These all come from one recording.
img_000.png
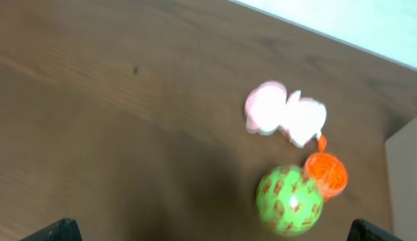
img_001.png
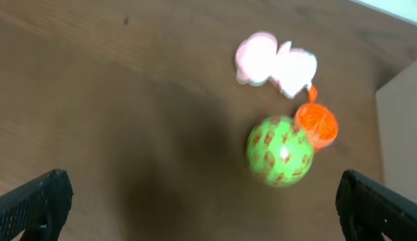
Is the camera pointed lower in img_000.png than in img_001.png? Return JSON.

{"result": "no"}

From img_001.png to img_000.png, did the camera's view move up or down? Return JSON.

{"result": "up"}

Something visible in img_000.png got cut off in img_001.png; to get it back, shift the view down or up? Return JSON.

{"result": "up"}

